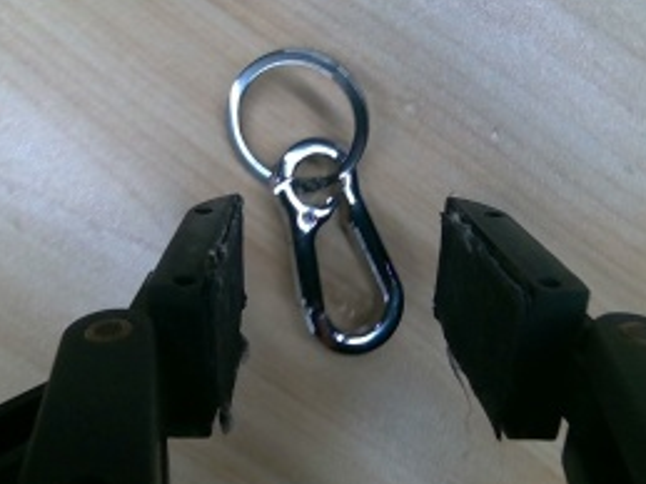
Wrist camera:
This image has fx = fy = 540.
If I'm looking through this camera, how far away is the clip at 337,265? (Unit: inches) ~5.0 inches
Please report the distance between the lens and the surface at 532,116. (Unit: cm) ~12.2 centimetres
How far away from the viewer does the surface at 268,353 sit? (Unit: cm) ~12.9 centimetres
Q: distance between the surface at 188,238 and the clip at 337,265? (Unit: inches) ~1.9 inches
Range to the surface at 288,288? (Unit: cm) ~12.6 centimetres
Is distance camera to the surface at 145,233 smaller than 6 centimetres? Nope
